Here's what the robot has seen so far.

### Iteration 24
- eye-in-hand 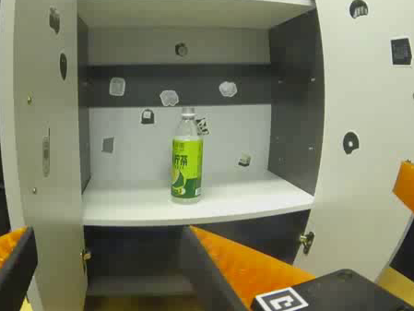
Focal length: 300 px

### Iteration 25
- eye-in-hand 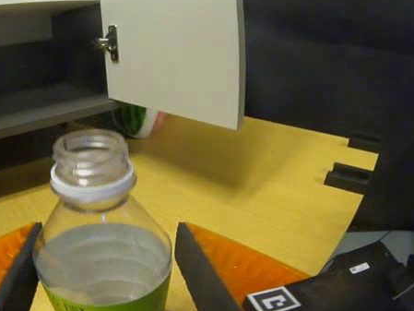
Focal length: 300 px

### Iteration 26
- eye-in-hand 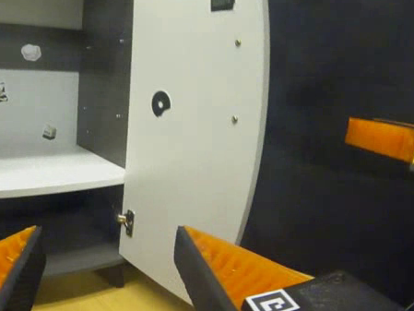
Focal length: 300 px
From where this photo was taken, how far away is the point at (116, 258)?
around 0.537 m
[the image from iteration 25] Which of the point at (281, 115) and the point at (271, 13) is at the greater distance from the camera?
the point at (281, 115)
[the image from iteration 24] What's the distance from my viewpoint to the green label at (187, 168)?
around 0.567 m
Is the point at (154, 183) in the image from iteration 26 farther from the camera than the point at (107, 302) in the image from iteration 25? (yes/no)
yes
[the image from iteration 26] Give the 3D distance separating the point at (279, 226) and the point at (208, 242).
around 1.132 m
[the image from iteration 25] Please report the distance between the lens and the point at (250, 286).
around 0.106 m
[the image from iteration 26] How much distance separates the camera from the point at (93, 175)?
around 0.489 m
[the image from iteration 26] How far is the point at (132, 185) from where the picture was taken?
around 0.495 m
